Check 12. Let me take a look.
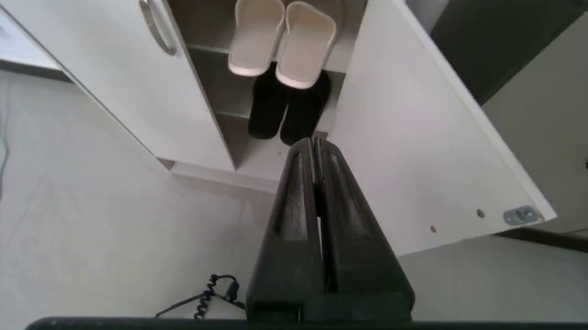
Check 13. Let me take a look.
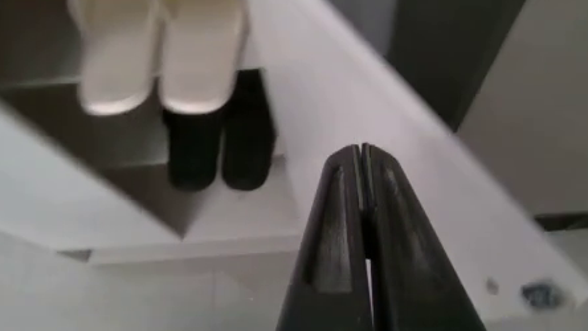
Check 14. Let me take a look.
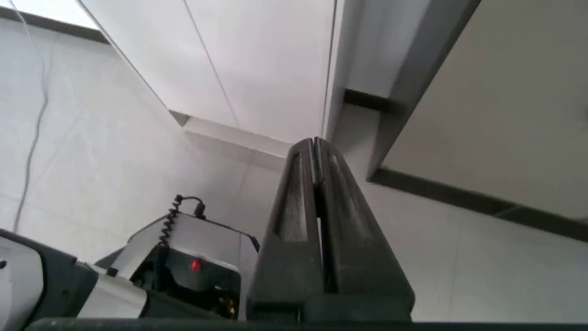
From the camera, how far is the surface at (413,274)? 88 centimeters
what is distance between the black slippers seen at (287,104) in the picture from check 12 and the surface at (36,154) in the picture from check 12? 96 centimeters
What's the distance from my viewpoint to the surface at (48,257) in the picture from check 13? 109 centimeters
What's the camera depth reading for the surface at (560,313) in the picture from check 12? 93 centimeters
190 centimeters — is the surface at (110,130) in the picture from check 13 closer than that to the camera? yes
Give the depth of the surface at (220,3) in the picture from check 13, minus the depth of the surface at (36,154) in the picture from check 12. -56 centimeters
